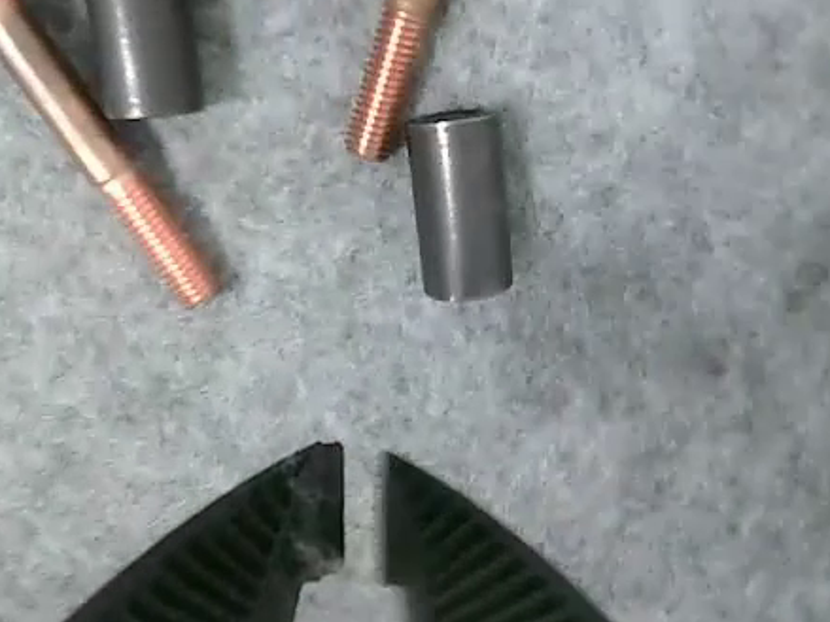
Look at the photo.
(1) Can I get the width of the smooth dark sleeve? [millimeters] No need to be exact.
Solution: The smooth dark sleeve is roughly 18 mm across.
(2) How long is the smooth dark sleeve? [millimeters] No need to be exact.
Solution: The span of the smooth dark sleeve along its longest direction is 36 mm.
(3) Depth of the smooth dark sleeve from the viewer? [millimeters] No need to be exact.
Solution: Looking through the camera, the smooth dark sleeve is about 159 mm away.
